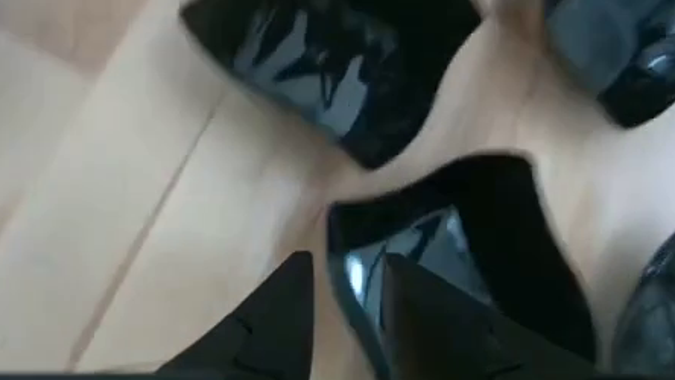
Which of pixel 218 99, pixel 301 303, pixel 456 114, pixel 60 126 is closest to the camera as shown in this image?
pixel 301 303

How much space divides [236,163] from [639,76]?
0.189 metres

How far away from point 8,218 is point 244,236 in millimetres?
83

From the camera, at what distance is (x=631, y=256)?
0.242 meters

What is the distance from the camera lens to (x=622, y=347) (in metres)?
0.209

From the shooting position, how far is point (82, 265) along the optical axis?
6.62 inches

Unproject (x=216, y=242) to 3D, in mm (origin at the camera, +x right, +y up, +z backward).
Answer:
(-46, -20, -184)

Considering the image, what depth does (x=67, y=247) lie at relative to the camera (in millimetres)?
168

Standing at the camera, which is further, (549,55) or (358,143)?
(549,55)

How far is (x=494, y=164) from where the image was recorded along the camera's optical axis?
0.198m

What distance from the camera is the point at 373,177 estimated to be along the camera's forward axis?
209 mm

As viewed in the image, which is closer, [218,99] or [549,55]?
[218,99]

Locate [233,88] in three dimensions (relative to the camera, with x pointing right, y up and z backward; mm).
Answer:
(-42, 41, -198)

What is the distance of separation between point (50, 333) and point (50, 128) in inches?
2.87

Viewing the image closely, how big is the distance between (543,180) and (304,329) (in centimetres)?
18.7

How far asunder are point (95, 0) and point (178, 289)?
0.117 metres

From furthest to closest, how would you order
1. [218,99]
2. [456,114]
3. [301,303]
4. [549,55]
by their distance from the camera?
[549,55] → [456,114] → [218,99] → [301,303]

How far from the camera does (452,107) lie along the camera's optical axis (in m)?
0.228

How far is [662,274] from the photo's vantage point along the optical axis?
0.216m

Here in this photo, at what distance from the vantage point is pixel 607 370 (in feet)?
0.716

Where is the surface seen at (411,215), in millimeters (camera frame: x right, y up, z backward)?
(28, -10, -195)

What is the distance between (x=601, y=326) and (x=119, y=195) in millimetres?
212

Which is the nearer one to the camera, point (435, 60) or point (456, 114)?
point (435, 60)
